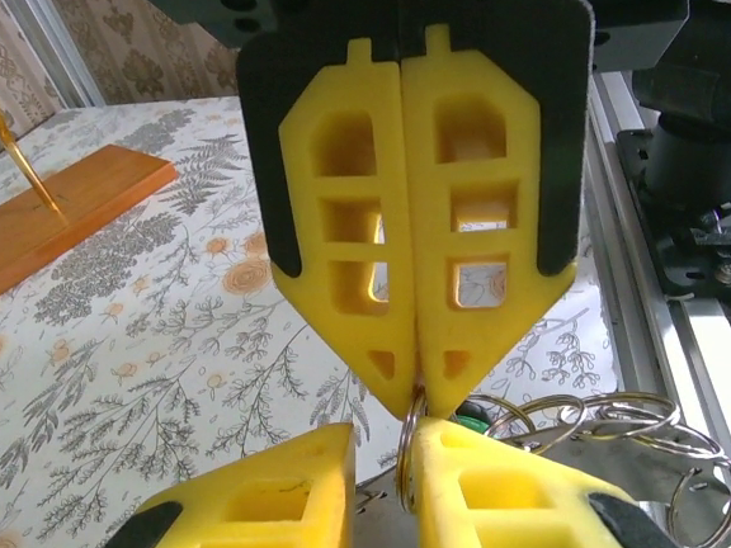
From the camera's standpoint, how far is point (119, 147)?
55.7 centimetres

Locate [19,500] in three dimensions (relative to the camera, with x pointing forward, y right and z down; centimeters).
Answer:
(27.8, -19.2, 12.6)

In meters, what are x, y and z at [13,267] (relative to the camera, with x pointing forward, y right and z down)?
(0.423, -0.301, -0.006)

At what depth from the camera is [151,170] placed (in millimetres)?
506

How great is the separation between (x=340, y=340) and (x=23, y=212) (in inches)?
20.46

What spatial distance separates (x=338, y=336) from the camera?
0.291 ft

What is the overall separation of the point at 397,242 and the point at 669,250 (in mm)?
314

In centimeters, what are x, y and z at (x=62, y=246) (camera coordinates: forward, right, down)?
(45.0, -27.5, -2.5)

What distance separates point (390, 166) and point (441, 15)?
22mm

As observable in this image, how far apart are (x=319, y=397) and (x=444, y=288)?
0.750 feet

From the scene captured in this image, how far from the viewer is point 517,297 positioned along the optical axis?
0.079m

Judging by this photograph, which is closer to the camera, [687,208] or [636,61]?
[636,61]

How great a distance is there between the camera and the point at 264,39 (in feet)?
0.251

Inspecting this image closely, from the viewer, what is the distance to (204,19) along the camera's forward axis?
0.096 m

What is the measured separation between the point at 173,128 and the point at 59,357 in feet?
1.175

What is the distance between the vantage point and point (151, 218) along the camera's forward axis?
47.1 centimetres

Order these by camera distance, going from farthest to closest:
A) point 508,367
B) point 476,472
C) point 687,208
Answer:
point 687,208
point 508,367
point 476,472

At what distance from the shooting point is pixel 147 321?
0.367m

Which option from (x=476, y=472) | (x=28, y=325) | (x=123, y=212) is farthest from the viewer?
(x=123, y=212)

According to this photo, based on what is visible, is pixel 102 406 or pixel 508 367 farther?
pixel 102 406

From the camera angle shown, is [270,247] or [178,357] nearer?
[270,247]

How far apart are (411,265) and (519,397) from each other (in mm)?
218

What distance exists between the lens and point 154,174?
1.648 ft
